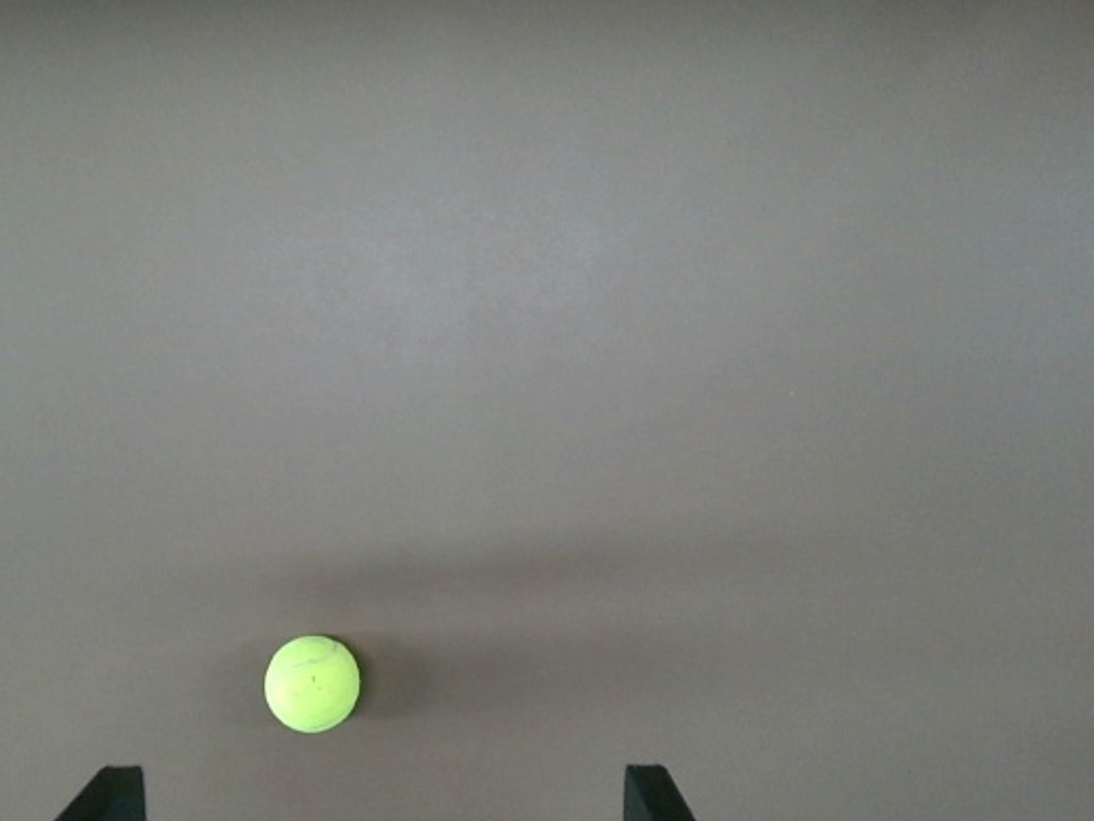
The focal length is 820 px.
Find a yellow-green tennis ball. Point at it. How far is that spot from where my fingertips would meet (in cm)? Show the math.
Where the fingertips would meet: pixel (388, 783), depth: about 16.4 cm
Yellow-green tennis ball: pixel (313, 677), depth: about 55.4 cm
Forward = object depth - fingertip depth = 55.4 - 16.4 = 39.0 cm
Right of the fingertips: about -7.5 cm
Down from the fingertips: about 7.5 cm
Straight-line distance = sqrt(forward^2 + right^2 + down^2) = sqrt(39.0^2 + (-7.5)^2 + 7.5^2) = 40.4 cm
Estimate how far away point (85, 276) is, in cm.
58.2
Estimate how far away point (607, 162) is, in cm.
55.9
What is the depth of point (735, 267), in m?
0.56
